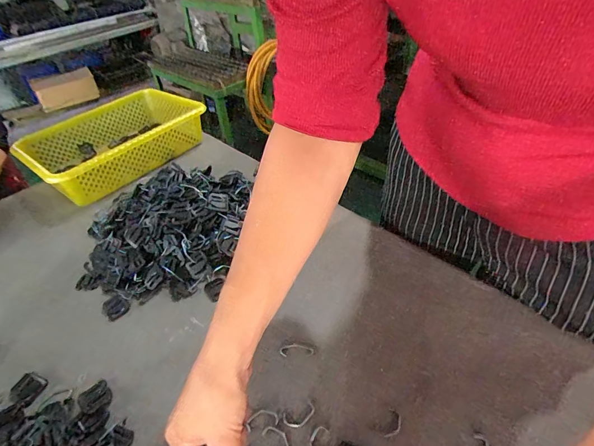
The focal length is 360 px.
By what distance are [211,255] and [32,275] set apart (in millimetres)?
309

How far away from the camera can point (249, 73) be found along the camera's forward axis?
1470mm

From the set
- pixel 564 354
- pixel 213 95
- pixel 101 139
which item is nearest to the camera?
pixel 564 354

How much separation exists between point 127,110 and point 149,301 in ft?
1.950

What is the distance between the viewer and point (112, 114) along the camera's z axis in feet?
2.767

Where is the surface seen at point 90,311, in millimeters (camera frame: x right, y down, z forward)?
(-299, 128, 495)

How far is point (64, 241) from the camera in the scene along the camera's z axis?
23.28 inches

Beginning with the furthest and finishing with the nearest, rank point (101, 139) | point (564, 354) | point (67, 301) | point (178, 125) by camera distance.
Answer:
point (101, 139) > point (178, 125) > point (67, 301) > point (564, 354)

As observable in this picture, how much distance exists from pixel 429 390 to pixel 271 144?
29.4 centimetres

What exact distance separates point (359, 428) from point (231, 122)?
1354 mm

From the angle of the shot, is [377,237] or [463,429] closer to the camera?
[463,429]

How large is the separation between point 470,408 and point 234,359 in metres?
0.250

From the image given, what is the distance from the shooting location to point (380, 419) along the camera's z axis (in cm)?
35.7

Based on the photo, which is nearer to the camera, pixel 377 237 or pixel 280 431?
pixel 280 431

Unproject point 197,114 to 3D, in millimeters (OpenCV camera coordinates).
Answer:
(-218, -238, 763)

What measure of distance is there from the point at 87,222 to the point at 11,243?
0.119 meters

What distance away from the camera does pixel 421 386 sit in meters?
0.380

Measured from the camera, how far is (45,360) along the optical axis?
432mm

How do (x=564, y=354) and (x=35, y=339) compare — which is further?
(x=35, y=339)

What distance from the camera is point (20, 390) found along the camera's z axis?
39.5cm

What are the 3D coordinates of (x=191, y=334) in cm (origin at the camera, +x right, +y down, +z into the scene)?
(-13.5, 14.2, 44.5)

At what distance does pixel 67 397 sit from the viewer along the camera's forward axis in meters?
0.384

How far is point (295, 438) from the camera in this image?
348mm
